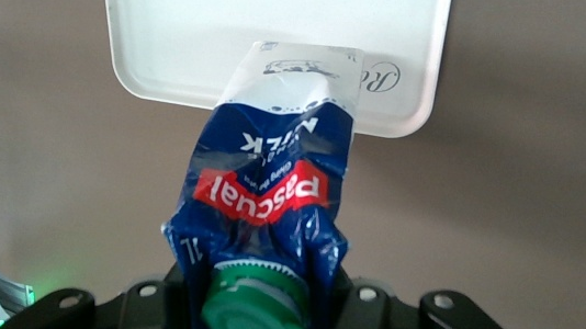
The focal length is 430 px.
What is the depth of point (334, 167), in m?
0.153
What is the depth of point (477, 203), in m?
0.374
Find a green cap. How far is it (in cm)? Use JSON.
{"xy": [257, 306], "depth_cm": 11.5}
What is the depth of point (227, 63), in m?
0.398
